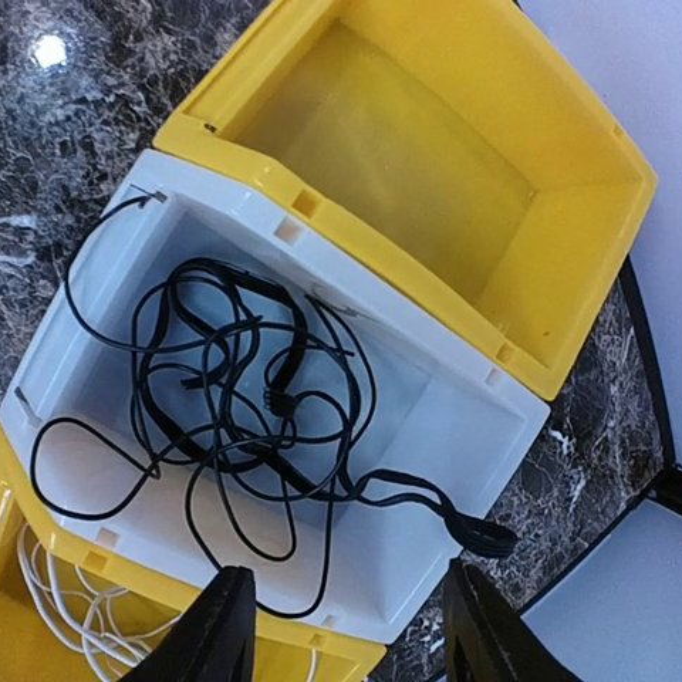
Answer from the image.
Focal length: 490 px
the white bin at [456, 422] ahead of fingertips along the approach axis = 4.3 inches
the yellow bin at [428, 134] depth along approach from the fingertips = 7.4 inches
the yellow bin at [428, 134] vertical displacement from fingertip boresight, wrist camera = 3.3 inches up
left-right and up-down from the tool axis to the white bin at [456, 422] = 1.8 inches right, 1.3 inches down
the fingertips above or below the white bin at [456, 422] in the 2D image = below
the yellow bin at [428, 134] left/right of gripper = right
